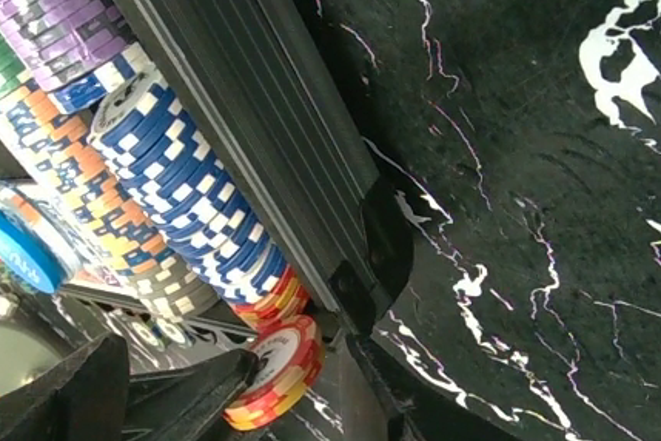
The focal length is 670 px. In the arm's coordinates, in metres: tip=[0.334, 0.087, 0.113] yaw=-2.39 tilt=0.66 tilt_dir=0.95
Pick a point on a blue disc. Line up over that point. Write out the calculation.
Blue disc: at (16, 245)
Going straight down, the gripper lands at: (441, 99)
Gap right in the picture ≈ -0.145 m
Gap up in the picture ≈ -0.110 m
Picture right, in the arm's axes = (cos(yaw), sin(yaw)) = (cos(-2.39), sin(-2.39)) = (-0.731, -0.683)
Picture up, in the arm's axes = (-sin(yaw), cos(yaw)) = (0.683, -0.731)
Move = gap right · picture right + gap up · picture up = -0.145 · (-0.731, -0.683) + (-0.110) · (0.683, -0.731) = (0.031, 0.179) m
Target = tip + move = (0.334, 0.087) + (0.031, 0.179) = (0.365, 0.266) m
Distance to move = √(0.031² + 0.179²) = 0.182 m
Lined up before the move (within 0.02 m)? 0.182 ≥ 0.02, so no
